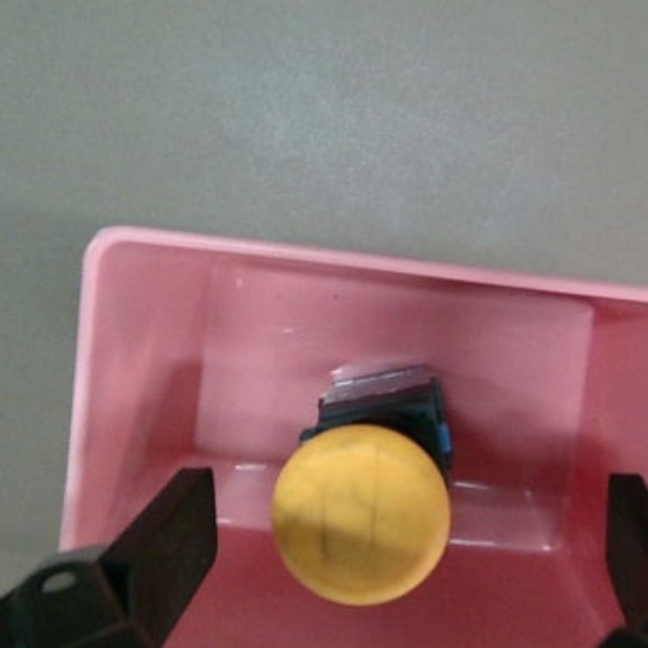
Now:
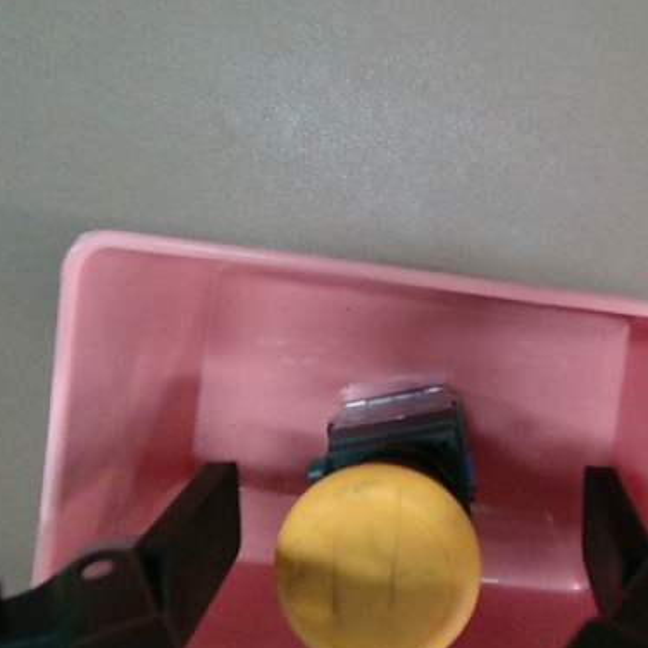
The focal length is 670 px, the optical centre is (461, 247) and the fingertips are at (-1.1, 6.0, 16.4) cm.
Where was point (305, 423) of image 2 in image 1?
[298, 400]
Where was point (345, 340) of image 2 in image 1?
[334, 325]
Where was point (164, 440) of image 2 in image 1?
[171, 418]
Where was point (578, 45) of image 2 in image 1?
[543, 54]
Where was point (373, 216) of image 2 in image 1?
[357, 212]
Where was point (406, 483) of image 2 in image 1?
[384, 440]
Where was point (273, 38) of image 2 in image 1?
[264, 51]
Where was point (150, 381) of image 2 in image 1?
[159, 365]
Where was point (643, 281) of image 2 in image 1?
[605, 268]
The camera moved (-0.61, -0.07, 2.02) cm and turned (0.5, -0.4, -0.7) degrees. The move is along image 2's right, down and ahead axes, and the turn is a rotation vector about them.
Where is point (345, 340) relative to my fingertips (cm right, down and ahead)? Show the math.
Match in image 1: (334, 325)
Lens distortion: small
Corrected for the turn = (334, 325) rotated by (-0.5, 0.4, 0.7) degrees = (338, 329)
Disparity in y = 329 - 340 = -11 px
Pixels from centre = 329 - 247 = 82 px
Depth = (focal length * move down - pixels from centre * move ahead) / disparity = (670 * (-0.07) - 82 * 2.02) / (-11) = (-46.9 - 165.64) / (-11) = -212.54 / (-11) = 19.3 cm
Right of the camera = (x - centre x) * depth / focal length = (345 - 461) * 19.3 / 670 = -3.3 cm
Down from the camera = (y - centre y) * depth / focal length = (340 - 247) * 19.3 / 670 = 2.7 cm
From the fingertips = (right, down, depth) - fingertips = (-3.3, 2.7, 19.3) - (-1.1, 6.0, 16.4) = (-2.2, -3.3, 2.9) cm
Is that point where the fingertips would close? no
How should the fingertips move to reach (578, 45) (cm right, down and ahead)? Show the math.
Match in image 1: (543, 54)
Lens distortion: small
Corrected for the turn = (543, 54) rotated by (-0.5, 0.4, 0.7) degrees = (550, 61)
Disparity in x = 550 - 578 = -28 px
Pixels from centre = 550 - 461 = 89 px
Depth = (focal length * move right - pixels from centre * move ahead) / disparity = (670 * (-0.61) - 89 * 2.02) / (-28) = (-408.7 - 179.78) / (-28) = -588.48 / (-28) = 21.0 cm
Right of the camera = (x - centre x) * depth / focal length = (578 - 461) * 21.0 / 670 = 3.7 cm
Down from the camera = (y - centre y) * depth / focal length = (45 - 247) * 21.0 / 670 = -6.3 cm
From the fingertips = (right, down, depth) - fingertips = (3.7, -6.3, 21.0) - (-1.1, 6.0, 16.4) = (4.8, -12.3, 4.6) cm
Is that point where the fingertips would close? no
